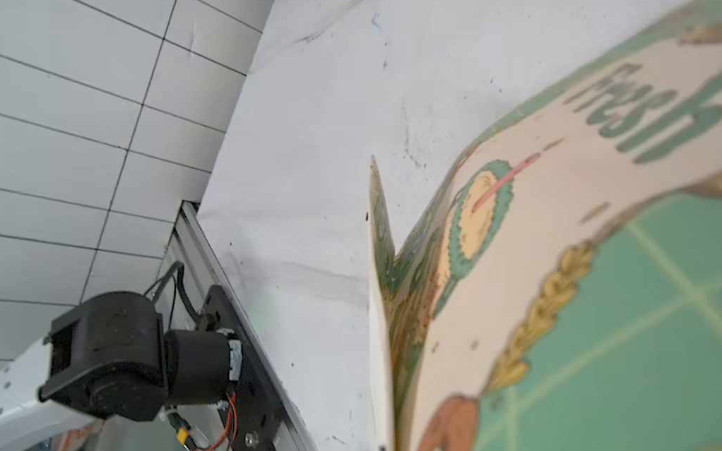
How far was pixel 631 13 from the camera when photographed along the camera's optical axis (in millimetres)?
220

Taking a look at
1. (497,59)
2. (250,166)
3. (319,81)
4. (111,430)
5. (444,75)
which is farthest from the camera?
(111,430)

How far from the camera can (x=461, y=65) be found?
30.8 centimetres

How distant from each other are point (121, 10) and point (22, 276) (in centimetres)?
33.7

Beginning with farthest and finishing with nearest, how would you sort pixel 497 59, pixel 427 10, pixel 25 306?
1. pixel 25 306
2. pixel 427 10
3. pixel 497 59

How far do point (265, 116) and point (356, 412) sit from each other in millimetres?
334

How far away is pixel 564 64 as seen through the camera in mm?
245

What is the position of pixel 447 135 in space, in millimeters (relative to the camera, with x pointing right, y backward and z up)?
(57, -306, 56)

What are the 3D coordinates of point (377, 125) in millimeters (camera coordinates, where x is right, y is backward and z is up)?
(14, -370, 73)

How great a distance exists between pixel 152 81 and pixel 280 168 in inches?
10.09

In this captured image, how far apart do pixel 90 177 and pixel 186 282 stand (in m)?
0.175

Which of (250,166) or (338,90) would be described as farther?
(250,166)

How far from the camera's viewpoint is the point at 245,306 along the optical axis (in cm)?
48.7

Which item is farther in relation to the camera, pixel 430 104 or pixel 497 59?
pixel 430 104

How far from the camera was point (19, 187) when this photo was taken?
59.6 cm

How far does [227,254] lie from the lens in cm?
54.9

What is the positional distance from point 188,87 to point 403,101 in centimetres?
40.2

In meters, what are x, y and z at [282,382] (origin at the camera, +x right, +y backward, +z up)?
(-0.064, -0.409, -0.122)

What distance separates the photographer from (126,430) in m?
0.688

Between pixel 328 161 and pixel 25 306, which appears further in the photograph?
pixel 25 306

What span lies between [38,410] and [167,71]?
40.3 centimetres

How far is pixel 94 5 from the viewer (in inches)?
22.09

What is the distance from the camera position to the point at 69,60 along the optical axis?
1.877ft
